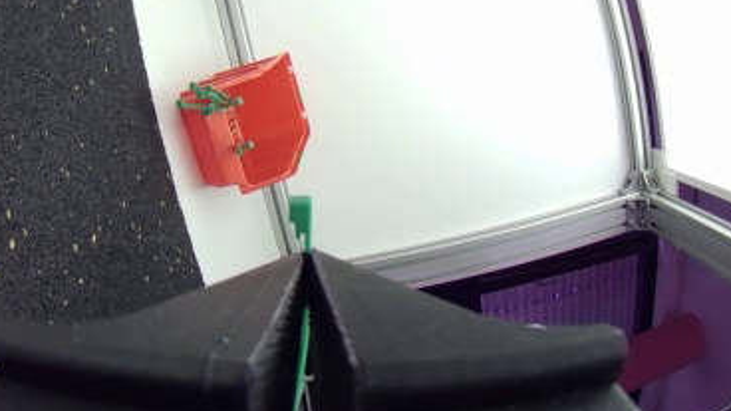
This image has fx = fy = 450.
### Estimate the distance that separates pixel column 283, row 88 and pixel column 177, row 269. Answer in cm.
Best guess: 37.3 cm.

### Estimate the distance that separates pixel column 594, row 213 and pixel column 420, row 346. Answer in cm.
Best guess: 90.8 cm.

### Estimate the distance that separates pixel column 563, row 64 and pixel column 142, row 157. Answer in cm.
Best guess: 75.6 cm.

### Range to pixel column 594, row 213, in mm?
It's roughly 831 mm from the lens.

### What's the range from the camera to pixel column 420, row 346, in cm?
Around 4.8 cm.

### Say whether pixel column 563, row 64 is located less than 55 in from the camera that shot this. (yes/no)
Yes

